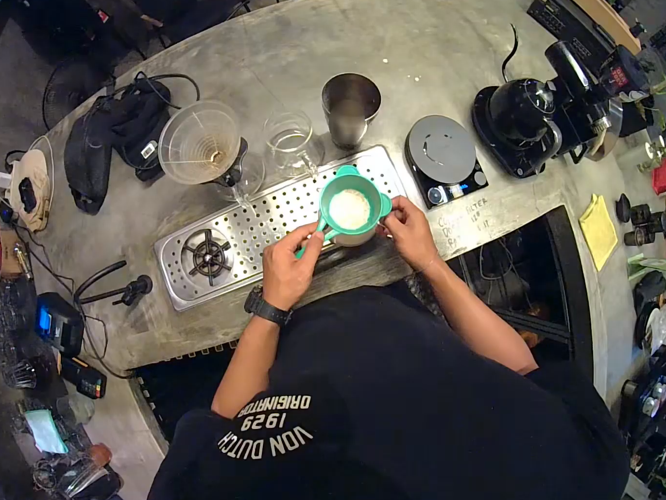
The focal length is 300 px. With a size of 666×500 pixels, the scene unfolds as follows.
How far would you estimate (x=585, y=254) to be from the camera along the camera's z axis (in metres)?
0.570

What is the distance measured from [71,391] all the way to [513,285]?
190.1cm

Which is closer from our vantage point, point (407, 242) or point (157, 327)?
point (407, 242)

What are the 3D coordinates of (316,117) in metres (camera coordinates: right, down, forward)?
(-0.030, -0.271, 0.570)

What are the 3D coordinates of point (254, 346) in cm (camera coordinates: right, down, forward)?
(-10.5, 13.1, 38.1)

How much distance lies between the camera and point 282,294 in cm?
38.4

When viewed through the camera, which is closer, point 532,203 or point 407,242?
point 407,242

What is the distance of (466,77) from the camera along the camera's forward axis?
58.1 centimetres

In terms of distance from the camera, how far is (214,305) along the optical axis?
1.828ft

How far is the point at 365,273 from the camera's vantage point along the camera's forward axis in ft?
1.853

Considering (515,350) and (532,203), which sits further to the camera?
(532,203)

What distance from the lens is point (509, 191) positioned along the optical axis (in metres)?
0.568

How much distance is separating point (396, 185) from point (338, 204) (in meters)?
0.159

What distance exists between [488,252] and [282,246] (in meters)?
1.289

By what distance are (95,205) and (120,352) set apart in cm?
36.8

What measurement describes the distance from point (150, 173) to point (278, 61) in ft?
1.248

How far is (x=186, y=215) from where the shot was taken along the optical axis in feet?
1.848

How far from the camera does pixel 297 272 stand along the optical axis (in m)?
0.380

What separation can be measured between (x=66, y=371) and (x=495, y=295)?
6.112 ft

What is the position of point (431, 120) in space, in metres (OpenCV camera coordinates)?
(0.208, -0.264, 0.555)

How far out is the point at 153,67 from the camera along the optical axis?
1.888 feet
